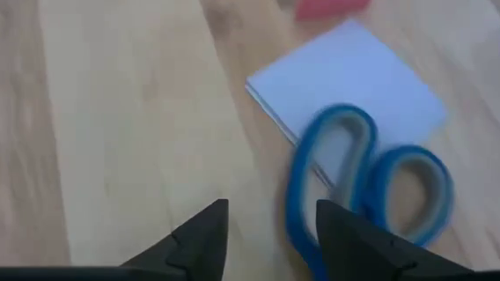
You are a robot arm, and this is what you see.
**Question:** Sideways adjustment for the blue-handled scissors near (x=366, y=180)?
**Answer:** 4.3 cm right.

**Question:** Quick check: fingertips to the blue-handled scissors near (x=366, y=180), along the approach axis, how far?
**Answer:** Approximately 1.9 cm.

